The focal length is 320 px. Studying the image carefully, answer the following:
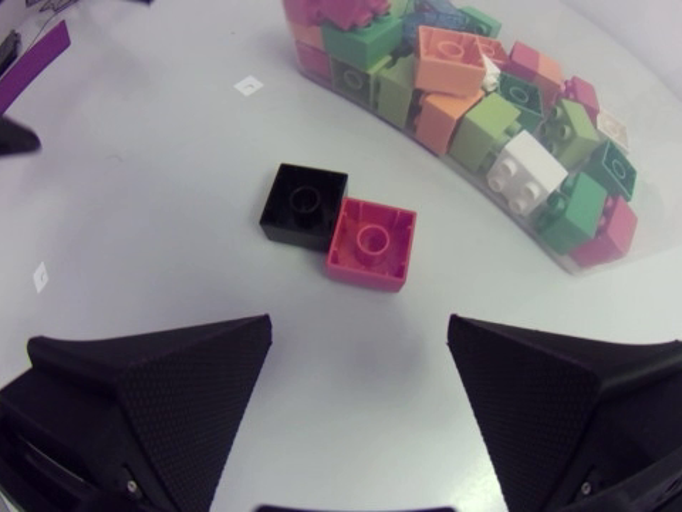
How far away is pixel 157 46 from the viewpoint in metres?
0.223

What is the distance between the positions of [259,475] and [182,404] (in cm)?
8.8

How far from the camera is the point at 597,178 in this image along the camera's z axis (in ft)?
0.298

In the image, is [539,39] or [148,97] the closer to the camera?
[539,39]

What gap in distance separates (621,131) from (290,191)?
13.9 cm

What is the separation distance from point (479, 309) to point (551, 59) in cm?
11.1

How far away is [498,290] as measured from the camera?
0.470ft

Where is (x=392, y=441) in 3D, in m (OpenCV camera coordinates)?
(0.021, 0.080, 0.122)

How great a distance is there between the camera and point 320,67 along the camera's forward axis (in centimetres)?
17.3

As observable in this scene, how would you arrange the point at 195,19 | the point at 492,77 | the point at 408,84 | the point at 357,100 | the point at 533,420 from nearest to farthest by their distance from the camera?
1. the point at 533,420
2. the point at 492,77
3. the point at 408,84
4. the point at 357,100
5. the point at 195,19

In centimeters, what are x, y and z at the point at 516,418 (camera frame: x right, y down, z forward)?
(4.1, 4.0, 6.2)

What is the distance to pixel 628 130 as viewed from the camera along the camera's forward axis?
0.065 meters

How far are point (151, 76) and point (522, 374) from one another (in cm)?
30.4

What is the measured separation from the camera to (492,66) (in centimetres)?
9.3

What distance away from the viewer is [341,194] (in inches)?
5.31

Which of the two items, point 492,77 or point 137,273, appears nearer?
point 492,77

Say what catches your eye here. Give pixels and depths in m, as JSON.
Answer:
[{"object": "pink brick", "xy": [375, 243], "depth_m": 0.137}, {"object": "black brick", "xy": [301, 204], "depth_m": 0.143}, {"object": "tabletop", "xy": [135, 157], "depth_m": 0.176}]

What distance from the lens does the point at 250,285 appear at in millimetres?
147
